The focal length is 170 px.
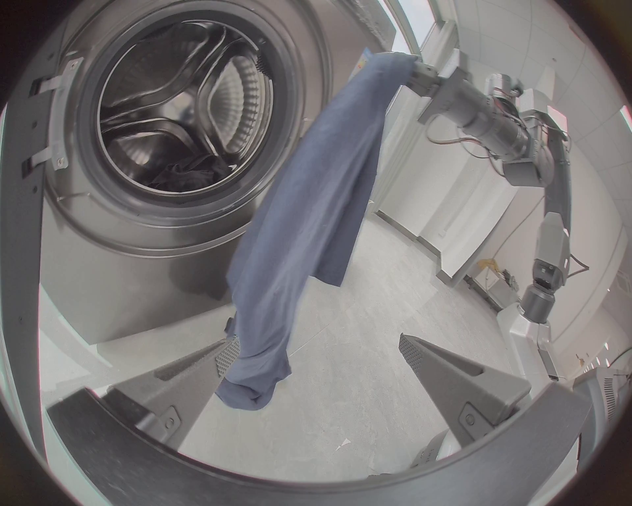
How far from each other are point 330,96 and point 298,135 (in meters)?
0.099

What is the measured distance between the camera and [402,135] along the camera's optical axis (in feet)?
4.788

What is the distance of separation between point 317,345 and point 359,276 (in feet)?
1.659

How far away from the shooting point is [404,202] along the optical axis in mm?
2167

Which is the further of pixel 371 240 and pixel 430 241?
pixel 430 241

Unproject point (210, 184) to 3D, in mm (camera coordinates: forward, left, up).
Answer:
(296, 210, 135)

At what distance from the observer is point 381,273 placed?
3.430 ft

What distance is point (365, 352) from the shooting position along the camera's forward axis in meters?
0.531

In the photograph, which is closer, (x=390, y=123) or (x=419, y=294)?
(x=419, y=294)

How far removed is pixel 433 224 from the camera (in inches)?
84.52

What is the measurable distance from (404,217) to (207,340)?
2516mm

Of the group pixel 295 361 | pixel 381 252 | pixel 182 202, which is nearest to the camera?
pixel 182 202

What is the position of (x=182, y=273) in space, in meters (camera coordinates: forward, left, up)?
(0.288, 0.266, -0.043)

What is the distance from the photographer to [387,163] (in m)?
1.644

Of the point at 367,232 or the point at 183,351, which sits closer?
the point at 183,351

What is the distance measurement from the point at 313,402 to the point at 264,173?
538mm

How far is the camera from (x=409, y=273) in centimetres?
124.0

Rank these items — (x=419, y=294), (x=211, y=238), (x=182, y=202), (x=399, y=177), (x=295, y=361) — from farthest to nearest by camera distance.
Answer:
1. (x=399, y=177)
2. (x=419, y=294)
3. (x=295, y=361)
4. (x=211, y=238)
5. (x=182, y=202)

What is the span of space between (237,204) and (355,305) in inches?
24.12

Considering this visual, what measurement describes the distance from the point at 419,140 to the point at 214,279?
104.58 inches

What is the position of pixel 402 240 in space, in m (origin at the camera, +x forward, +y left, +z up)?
(1.951, -1.067, 0.139)

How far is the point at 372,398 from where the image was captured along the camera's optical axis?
399mm

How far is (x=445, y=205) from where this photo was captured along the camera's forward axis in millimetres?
1966
